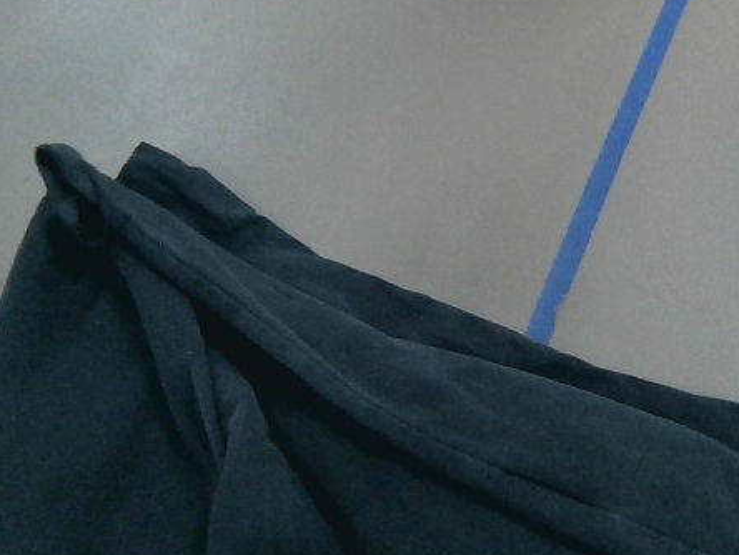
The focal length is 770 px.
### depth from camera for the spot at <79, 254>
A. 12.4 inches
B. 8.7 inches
A

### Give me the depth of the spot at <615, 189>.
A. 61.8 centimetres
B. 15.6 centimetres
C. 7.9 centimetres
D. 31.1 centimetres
D

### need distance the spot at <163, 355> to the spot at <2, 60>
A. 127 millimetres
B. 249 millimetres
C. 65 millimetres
B

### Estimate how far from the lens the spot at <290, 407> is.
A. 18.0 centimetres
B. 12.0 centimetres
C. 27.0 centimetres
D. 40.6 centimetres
C

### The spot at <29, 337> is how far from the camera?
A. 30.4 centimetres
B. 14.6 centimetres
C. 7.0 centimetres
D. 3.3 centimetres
A

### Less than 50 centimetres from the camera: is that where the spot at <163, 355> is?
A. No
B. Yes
B

